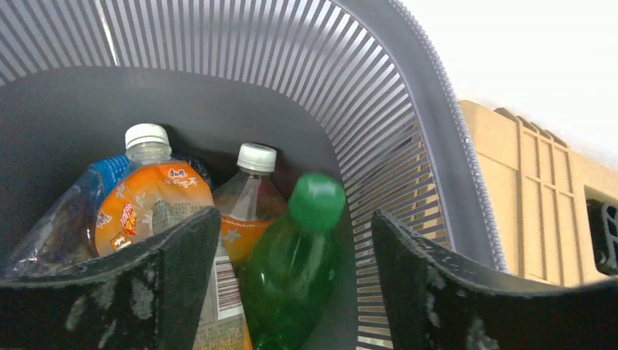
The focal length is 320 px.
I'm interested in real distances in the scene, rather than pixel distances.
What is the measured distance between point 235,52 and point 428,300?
0.18 metres

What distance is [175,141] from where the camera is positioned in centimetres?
24.9

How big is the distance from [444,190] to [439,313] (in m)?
0.07

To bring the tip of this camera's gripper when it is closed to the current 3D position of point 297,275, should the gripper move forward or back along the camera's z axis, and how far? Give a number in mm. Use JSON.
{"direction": "forward", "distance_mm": 42}

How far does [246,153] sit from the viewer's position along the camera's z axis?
0.24 metres

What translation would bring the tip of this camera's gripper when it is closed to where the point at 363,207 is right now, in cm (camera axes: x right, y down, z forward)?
(4.0, 0.1, 4.5)

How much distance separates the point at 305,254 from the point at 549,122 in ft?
0.91

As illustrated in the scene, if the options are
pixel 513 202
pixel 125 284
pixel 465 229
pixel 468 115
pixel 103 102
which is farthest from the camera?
pixel 468 115

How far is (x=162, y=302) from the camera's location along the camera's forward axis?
0.09 meters

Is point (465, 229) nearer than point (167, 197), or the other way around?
point (465, 229)

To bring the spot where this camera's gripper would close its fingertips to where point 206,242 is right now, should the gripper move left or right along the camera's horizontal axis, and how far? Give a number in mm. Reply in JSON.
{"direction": "left", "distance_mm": 34}

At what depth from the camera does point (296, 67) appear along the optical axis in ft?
0.66

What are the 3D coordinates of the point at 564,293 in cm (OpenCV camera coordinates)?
(3.3, 1.5, 4.0)

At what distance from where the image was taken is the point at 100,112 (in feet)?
0.71

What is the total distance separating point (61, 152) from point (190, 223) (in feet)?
0.53

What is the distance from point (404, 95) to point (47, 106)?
218 millimetres

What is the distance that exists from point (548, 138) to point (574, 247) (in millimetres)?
101

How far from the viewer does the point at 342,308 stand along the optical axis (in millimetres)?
202

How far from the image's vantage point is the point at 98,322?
61 millimetres

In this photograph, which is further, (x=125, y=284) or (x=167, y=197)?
(x=167, y=197)

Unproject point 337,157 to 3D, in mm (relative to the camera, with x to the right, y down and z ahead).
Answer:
(20, -13, 219)

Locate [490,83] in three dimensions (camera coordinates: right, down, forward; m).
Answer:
(0.164, -0.084, 0.282)

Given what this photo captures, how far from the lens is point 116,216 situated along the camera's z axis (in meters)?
0.18

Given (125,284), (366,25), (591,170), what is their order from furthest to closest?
1. (591,170)
2. (366,25)
3. (125,284)

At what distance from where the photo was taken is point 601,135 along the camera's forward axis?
0.30 meters

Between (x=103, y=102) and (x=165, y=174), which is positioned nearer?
(x=165, y=174)

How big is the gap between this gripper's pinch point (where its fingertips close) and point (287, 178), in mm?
115
